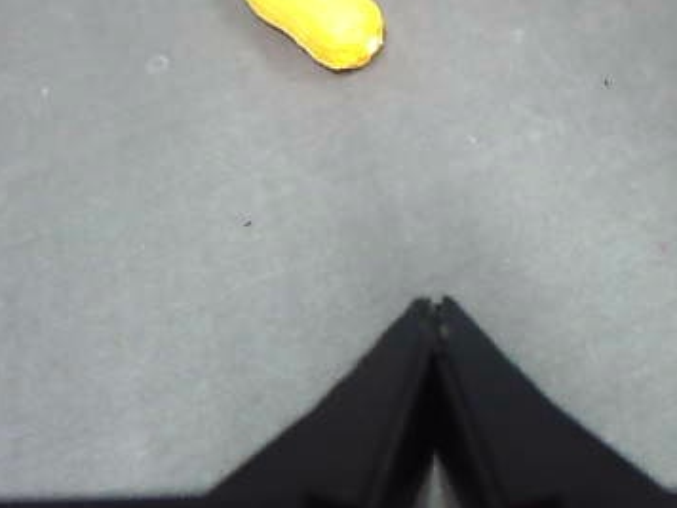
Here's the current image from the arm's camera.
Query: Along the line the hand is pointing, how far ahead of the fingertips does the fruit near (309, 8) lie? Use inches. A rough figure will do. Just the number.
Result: 16
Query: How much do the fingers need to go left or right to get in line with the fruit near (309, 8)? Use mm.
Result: 75 left
